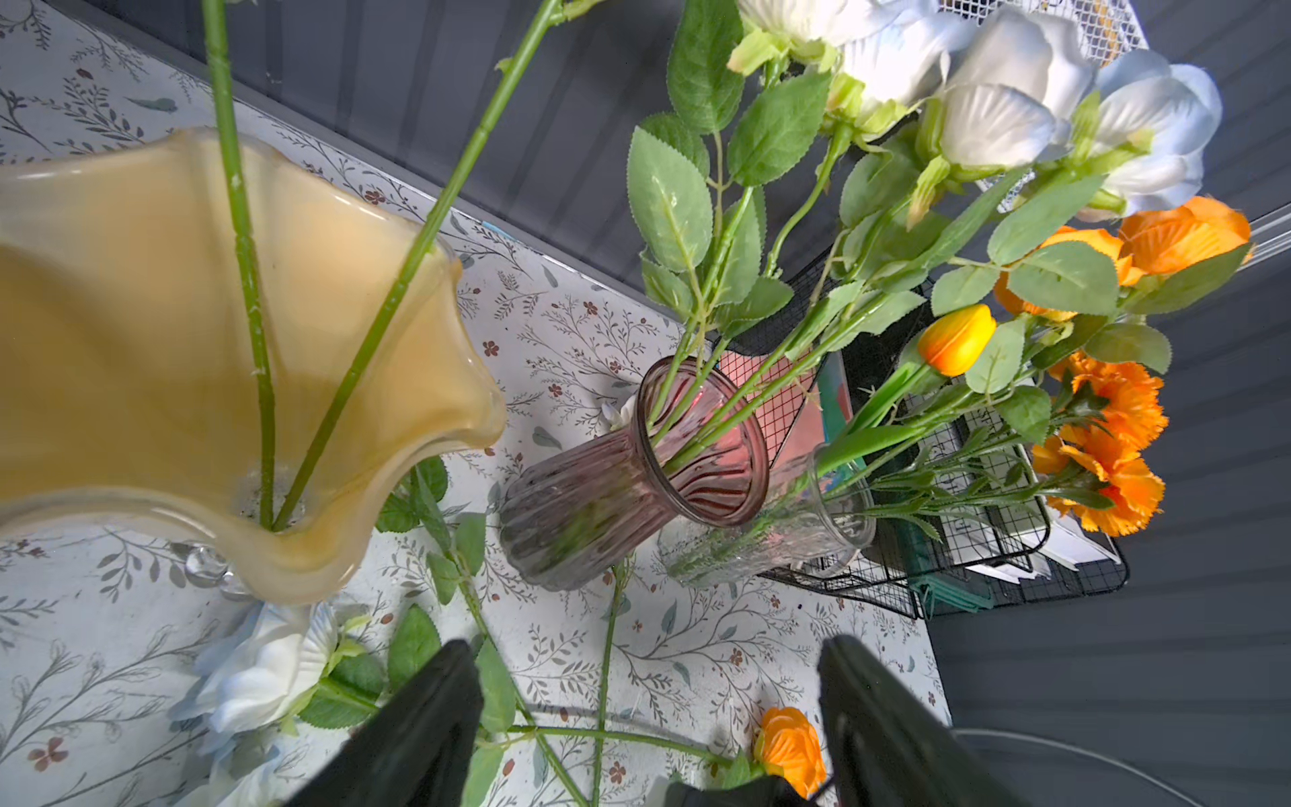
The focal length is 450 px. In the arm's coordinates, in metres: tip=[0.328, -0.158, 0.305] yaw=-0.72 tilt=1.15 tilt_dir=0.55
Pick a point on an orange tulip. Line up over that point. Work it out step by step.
Orange tulip: at (952, 343)
Spot straight below the gripper: (397, 707)
Offset right in the picture ≈ 0.228 m
Offset up in the picture ≈ 0.180 m
Picture right, in the arm's axes = (cos(yaw), sin(yaw)) = (cos(-0.72), sin(-0.72)) = (0.752, -0.659)
Picture up, in the arm's axes = (-sin(yaw), cos(yaw)) = (0.659, 0.752)
Move = offset right · picture right + offset up · picture up = 0.228 · (0.752, -0.659) + 0.180 · (0.659, 0.752) = (0.290, -0.015) m
Target = tip + move = (0.328, -0.158) + (0.290, -0.015) = (0.618, -0.173) m
Length of the move = √(0.290² + (-0.015)²) = 0.290 m
Lined up before the move (within 0.02 m)? 0.290 ≥ 0.02, so no
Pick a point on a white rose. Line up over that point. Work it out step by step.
White rose: at (1019, 82)
Spot straight below the gripper: (397, 707)
Offset right in the picture ≈ 0.122 m
Offset up in the picture ≈ 0.200 m
Picture right, in the arm's axes = (cos(yaw), sin(yaw)) = (cos(-0.72), sin(-0.72)) = (0.752, -0.659)
Picture up, in the arm's axes = (-sin(yaw), cos(yaw)) = (0.659, 0.752)
Move = offset right · picture right + offset up · picture up = 0.122 · (0.752, -0.659) + 0.200 · (0.659, 0.752) = (0.224, 0.070) m
Target = tip + move = (0.328, -0.158) + (0.224, 0.070) = (0.552, -0.088) m
Length of the move = √(0.224² + 0.070²) = 0.235 m
Lined up before the move (within 0.02 m)? 0.235 ≥ 0.02, so no
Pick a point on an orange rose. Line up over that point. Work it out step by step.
Orange rose: at (787, 749)
Spot straight below the gripper: (397, 707)
Offset right in the picture ≈ 0.316 m
Offset up in the picture ≈ -0.026 m
Picture right, in the arm's axes = (cos(yaw), sin(yaw)) = (cos(-0.72), sin(-0.72)) = (0.752, -0.659)
Picture up, in the arm's axes = (-sin(yaw), cos(yaw)) = (0.659, 0.752)
Move = offset right · picture right + offset up · picture up = 0.316 · (0.752, -0.659) + (-0.026) · (0.659, 0.752) = (0.220, -0.228) m
Target = tip + move = (0.328, -0.158) + (0.220, -0.228) = (0.548, -0.386) m
Length of the move = √(0.220² + (-0.228)²) = 0.317 m
Lined up before the move (within 0.02 m)? 0.317 ≥ 0.02, so no
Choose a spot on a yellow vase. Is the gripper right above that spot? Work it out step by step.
Yellow vase: at (128, 385)
Spot straight below the gripper: (397, 707)
Offset right in the picture ≈ -0.135 m
Offset up in the picture ≈ 0.078 m
Picture right, in the arm's axes = (cos(yaw), sin(yaw)) = (cos(-0.72), sin(-0.72)) = (0.752, -0.659)
Picture up, in the arm's axes = (-sin(yaw), cos(yaw)) = (0.659, 0.752)
Move = offset right · picture right + offset up · picture up = -0.135 · (0.752, -0.659) + 0.078 · (0.659, 0.752) = (-0.050, 0.148) m
Target = tip + move = (0.328, -0.158) + (-0.050, 0.148) = (0.278, -0.010) m
Length of the move = √((-0.050)² + 0.148²) = 0.156 m
Lined up (within 0.02 m)? 0.156 ≥ 0.02, so no
